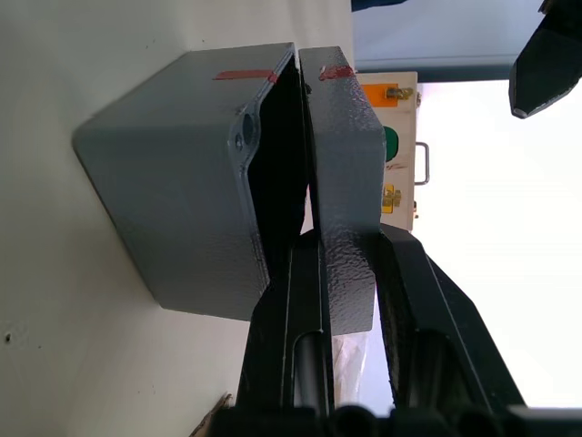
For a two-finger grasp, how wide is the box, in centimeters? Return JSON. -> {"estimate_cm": 7.1}
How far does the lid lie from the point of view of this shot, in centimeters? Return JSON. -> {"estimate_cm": 8.3}
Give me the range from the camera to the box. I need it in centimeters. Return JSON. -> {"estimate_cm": 8.2}
